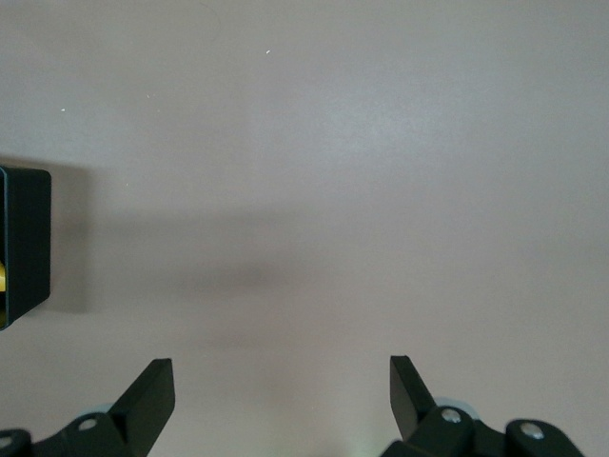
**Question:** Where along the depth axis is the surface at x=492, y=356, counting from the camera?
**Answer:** roughly 25.0in

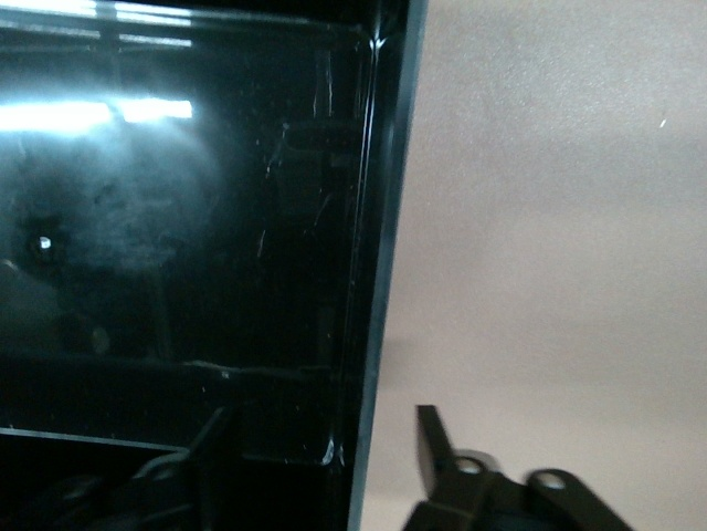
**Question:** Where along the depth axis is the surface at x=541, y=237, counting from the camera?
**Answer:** roughly 7.8in

